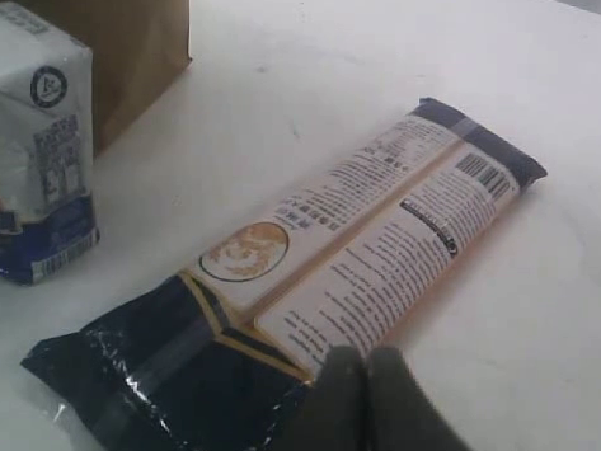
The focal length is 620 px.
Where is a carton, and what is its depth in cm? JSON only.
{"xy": [18, 142], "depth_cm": 23.1}
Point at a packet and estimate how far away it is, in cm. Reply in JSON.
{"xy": [330, 271], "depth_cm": 29.1}
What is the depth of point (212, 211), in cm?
33.8
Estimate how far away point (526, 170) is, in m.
0.387
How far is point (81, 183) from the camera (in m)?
0.271
